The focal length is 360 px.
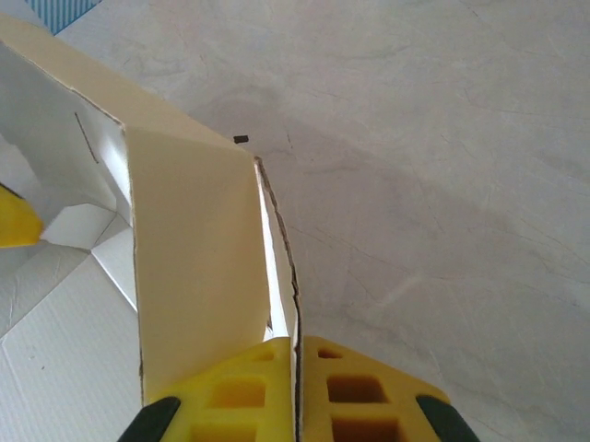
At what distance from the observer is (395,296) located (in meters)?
0.212

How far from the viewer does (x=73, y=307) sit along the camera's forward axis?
10.78 inches

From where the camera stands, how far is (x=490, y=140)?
0.249 meters

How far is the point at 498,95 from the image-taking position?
268 mm

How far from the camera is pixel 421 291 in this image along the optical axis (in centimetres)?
20.9

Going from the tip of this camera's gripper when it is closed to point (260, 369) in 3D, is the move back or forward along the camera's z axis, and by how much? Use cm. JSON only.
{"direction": "back", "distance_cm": 1.9}

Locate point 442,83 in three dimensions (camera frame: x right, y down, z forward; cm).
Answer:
(12.2, -11.2, 28.9)

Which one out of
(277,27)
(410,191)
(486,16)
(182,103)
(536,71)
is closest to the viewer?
(410,191)

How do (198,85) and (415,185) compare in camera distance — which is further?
(198,85)

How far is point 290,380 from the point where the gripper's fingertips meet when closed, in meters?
0.025

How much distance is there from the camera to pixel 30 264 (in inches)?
12.26

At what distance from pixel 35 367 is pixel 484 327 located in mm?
294

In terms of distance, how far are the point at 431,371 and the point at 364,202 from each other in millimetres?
114

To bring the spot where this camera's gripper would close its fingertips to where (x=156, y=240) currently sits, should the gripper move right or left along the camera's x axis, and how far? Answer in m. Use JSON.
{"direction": "left", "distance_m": 0.032}

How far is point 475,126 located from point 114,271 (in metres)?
0.291

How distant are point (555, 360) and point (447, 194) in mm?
109

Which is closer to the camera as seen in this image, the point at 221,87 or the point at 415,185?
the point at 415,185

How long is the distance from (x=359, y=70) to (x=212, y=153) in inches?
10.90

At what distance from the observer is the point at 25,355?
261mm

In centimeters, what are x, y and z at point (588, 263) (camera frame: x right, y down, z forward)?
(15.9, 2.2, 19.2)

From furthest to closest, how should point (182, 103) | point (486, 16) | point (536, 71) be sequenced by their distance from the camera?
point (182, 103), point (486, 16), point (536, 71)

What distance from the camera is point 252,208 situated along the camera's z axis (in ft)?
0.321

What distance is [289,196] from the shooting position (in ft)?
0.891

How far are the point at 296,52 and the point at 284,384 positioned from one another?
0.362 meters

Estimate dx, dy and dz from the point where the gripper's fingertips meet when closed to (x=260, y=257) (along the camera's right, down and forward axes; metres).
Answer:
(-0.010, -0.025, 0.008)

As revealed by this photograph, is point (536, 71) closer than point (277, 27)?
Yes

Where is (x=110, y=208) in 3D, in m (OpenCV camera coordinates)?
(-0.143, -0.011, 0.285)
